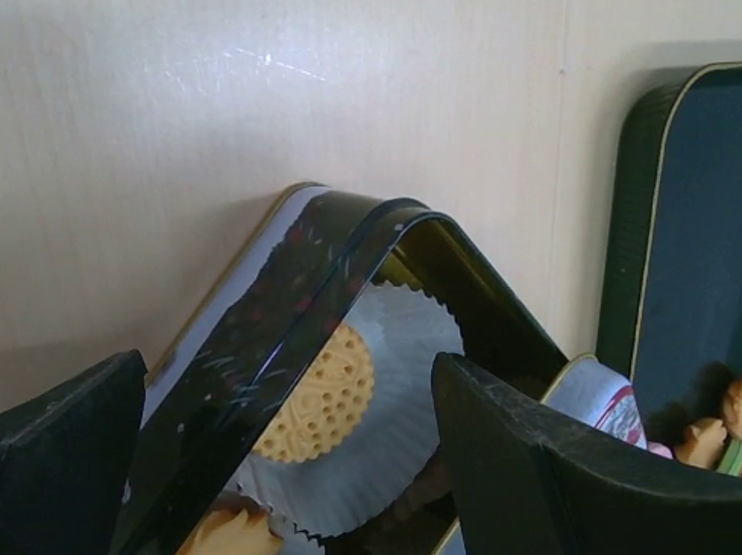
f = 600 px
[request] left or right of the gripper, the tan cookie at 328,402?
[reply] Right
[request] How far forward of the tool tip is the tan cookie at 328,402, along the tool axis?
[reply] 10 millimeters
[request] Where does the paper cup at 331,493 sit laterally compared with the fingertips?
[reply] Right: 12 millimeters
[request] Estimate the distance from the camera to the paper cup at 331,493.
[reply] 192 millimeters
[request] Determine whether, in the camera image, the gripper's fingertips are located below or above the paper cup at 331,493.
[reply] Above
